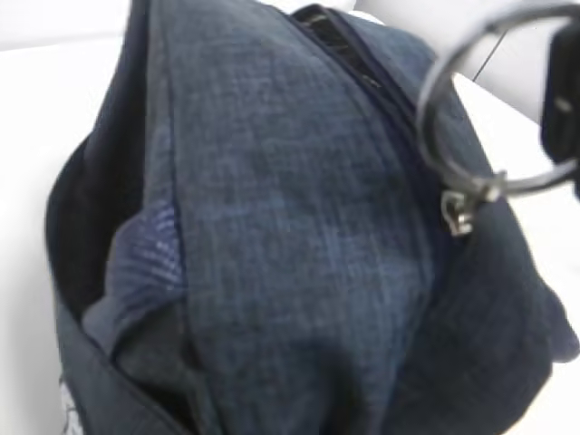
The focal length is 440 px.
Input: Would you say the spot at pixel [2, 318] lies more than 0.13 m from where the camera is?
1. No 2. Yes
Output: 2. Yes
